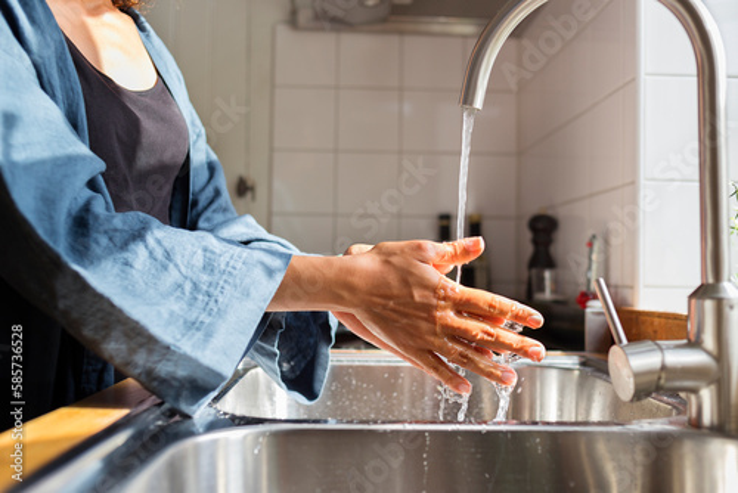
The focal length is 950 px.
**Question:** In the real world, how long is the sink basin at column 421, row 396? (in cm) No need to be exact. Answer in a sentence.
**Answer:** My estimate is 37 centimeters.

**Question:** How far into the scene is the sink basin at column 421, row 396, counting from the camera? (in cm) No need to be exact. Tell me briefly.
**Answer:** 78 centimeters, roughly.

